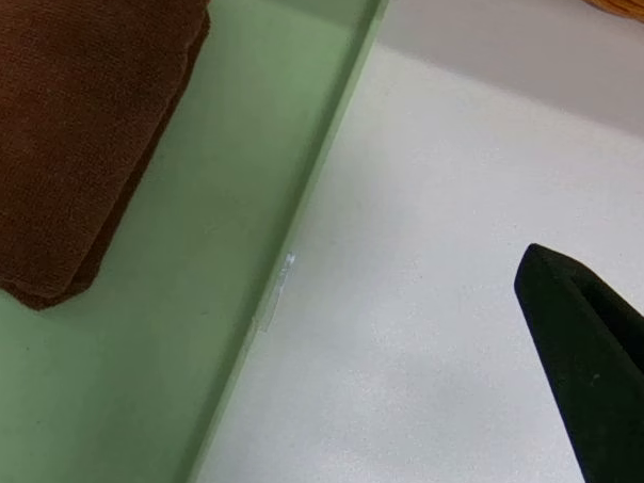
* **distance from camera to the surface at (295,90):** 10.4 inches.
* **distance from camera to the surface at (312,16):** 10.7 inches.
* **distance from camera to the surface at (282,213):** 10.1 inches.
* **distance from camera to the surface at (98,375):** 9.4 inches.
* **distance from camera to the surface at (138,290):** 9.7 inches.
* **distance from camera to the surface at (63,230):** 8.0 inches.
